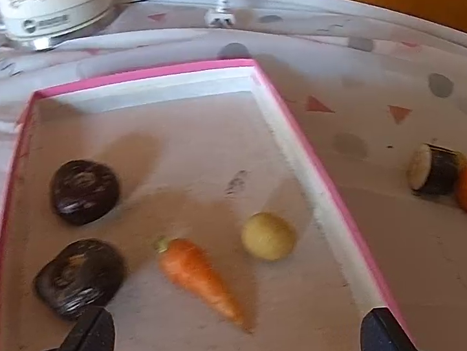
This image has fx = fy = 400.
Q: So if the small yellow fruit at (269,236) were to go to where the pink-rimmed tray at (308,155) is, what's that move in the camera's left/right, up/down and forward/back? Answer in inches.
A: 1.1 inches right; 1.9 inches up; 1.3 inches forward
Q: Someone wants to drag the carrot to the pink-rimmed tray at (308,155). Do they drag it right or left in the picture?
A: right
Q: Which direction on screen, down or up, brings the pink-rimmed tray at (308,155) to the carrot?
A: down
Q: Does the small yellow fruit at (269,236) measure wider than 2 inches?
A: no
